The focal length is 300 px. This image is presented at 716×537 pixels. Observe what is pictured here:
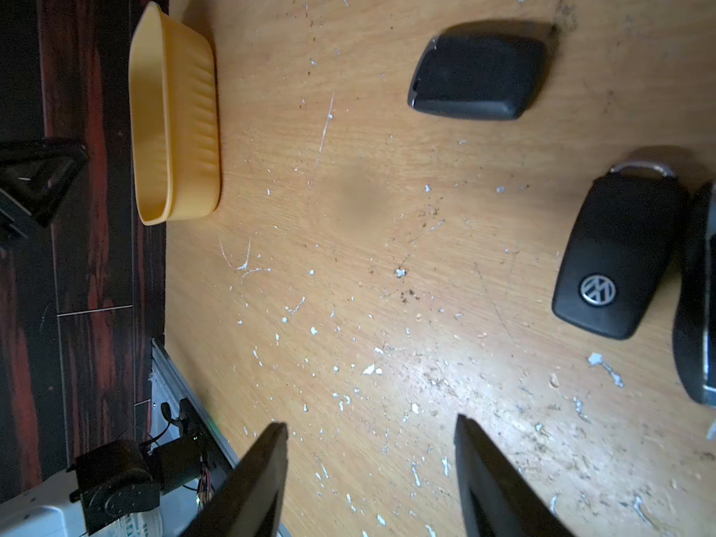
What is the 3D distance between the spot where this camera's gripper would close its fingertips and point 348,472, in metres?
0.210

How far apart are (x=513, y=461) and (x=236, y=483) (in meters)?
0.162

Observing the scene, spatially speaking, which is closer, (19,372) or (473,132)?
(473,132)

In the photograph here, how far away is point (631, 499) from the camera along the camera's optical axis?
135 mm

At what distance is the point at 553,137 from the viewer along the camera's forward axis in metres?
0.147

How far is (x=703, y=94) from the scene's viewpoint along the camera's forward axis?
112 millimetres

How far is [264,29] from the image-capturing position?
31.7 cm

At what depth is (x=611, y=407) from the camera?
0.453ft

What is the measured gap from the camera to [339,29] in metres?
0.242

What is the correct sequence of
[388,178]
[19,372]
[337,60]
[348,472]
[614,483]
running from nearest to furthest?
[614,483]
[388,178]
[337,60]
[348,472]
[19,372]

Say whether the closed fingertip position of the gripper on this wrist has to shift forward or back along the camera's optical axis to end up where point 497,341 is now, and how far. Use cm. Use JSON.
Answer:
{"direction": "forward", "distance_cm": 7.6}

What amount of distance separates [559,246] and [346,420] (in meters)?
0.210

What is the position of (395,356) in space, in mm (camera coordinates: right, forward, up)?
(29, 224, -61)

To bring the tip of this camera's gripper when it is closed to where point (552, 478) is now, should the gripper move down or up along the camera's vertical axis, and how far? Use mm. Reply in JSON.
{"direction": "down", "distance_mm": 53}

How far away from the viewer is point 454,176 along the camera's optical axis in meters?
0.184

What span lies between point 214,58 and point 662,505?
55.0 centimetres

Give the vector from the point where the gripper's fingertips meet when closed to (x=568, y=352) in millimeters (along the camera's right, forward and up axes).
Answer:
(103, 53, 11)

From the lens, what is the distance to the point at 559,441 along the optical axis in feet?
0.504

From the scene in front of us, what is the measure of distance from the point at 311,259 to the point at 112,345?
2.005 ft

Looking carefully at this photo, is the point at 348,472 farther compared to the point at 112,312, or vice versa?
the point at 112,312

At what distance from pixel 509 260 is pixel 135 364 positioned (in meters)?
0.806

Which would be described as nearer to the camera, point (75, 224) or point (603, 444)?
point (603, 444)

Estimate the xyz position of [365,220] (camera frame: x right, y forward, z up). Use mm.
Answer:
(7, 235, 35)

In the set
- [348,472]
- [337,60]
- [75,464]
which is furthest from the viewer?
[75,464]

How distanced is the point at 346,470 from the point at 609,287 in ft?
0.811

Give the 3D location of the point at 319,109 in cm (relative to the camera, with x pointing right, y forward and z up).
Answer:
(-3.3, 26.5, 13.1)

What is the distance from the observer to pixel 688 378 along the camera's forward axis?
0.364 feet
